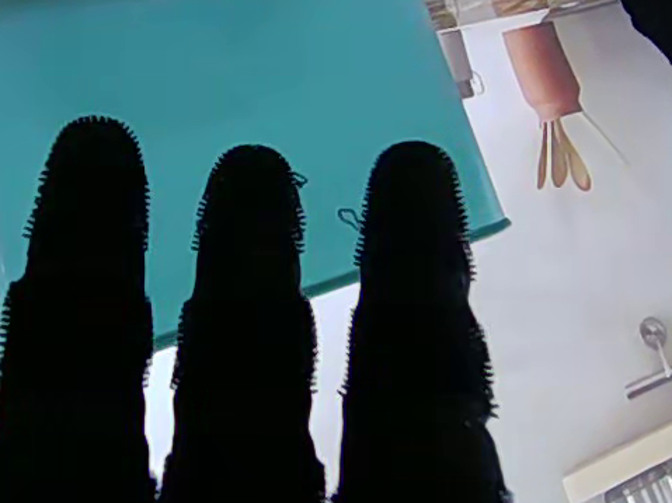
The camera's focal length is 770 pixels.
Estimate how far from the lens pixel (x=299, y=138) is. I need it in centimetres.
32.1 centimetres

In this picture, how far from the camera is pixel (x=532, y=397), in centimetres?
78.1 centimetres

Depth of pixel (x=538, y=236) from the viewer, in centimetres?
80.9 centimetres

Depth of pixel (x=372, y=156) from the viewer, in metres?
0.342 metres

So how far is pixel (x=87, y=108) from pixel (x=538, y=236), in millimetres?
608 millimetres

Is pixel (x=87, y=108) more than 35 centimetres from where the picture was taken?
No

